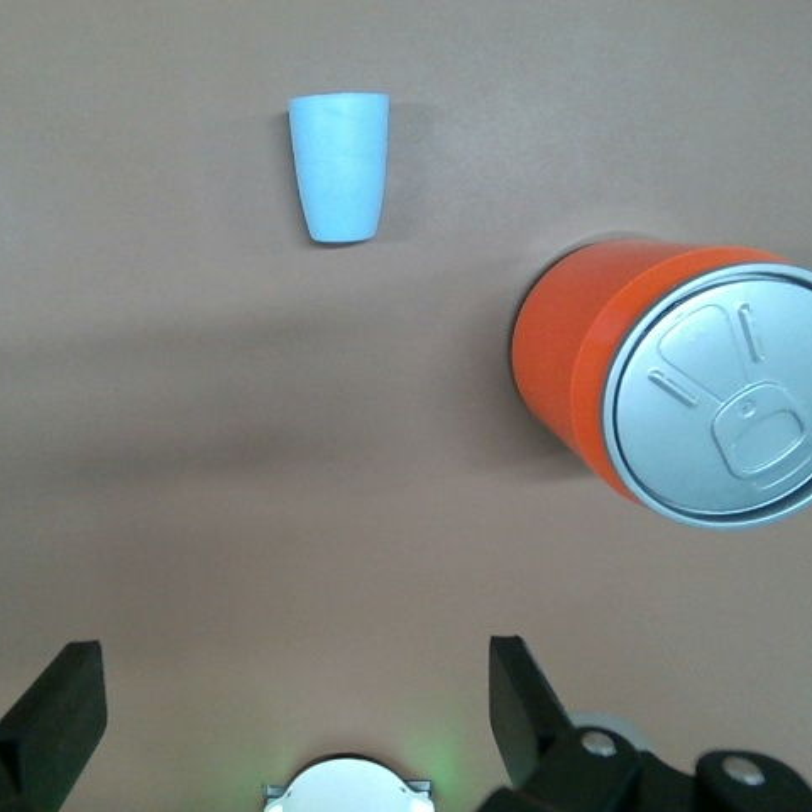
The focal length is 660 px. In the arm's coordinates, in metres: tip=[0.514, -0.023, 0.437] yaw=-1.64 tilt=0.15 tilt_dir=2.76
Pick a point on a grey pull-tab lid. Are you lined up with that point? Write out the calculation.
Grey pull-tab lid: at (740, 393)
Going straight down, the gripper lands at: (346, 347)
Error right in the image ≈ 0.239 m
Error up in the image ≈ 0.006 m (as if seen from straight overhead; perspective puts the point's pixel below the landing spot)
Image right, in the arm's axes = (cos(yaw), sin(yaw)) = (cos(-1.64), sin(-1.64)) = (-0.069, -0.998)
Image up, in the arm's axes = (-sin(yaw), cos(yaw)) = (0.998, -0.069)
Move = error right × image right + error up × image up = 0.239 × (-0.069, -0.998) + 0.006 × (0.998, -0.069) = (-0.011, -0.239) m
Goal = tip + move = (0.514, -0.023) + (-0.011, -0.239) = (0.503, -0.262) m
Length of the move = √((-0.011)² + (-0.239)²) = 0.239 m
Lined up (within 0.02 m)? 0.239 ≥ 0.02, so no
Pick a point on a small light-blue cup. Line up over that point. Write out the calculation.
Small light-blue cup: at (339, 127)
Going straight down, the gripper lands at: (346, 347)
Error right in the image ≈ -0.002 m
Error up in the image ≈ 0.173 m
Image right, in the arm's axes = (cos(yaw), sin(yaw)) = (cos(-1.64), sin(-1.64)) = (-0.069, -0.998)
Image up, in the arm's axes = (-sin(yaw), cos(yaw)) = (0.998, -0.069)
Move = error right × image right + error up × image up = -0.002 × (-0.069, -0.998) + 0.173 × (0.998, -0.069) = (0.173, -0.010) m
Goal = tip + move = (0.514, -0.023) + (0.173, -0.010) = (0.687, -0.033) m
Length of the move = √(0.173² + (-0.010)²) = 0.173 m
Lined up before the move (within 0.02 m)? 0.173 ≥ 0.02, so no
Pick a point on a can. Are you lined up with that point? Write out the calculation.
Can: at (706, 373)
Going straight down, the gripper lands at: (346, 347)
Error right in the image ≈ 0.218 m
Error up in the image ≈ 0.018 m (as if seen from straight overhead; perspective puts the point's pixel below the landing spot)
Image right, in the arm's axes = (cos(yaw), sin(yaw)) = (cos(-1.64), sin(-1.64)) = (-0.069, -0.998)
Image up, in the arm's axes = (-sin(yaw), cos(yaw)) = (0.998, -0.069)
Move = error right × image right + error up × image up = 0.218 × (-0.069, -0.998) + 0.018 × (0.998, -0.069) = (0.003, -0.219) m
Goal = tip + move = (0.514, -0.023) + (0.003, -0.219) = (0.517, -0.242) m
Length of the move = √(0.003² + (-0.219)²) = 0.219 m
Lined up (within 0.02 m)? 0.219 ≥ 0.02, so no
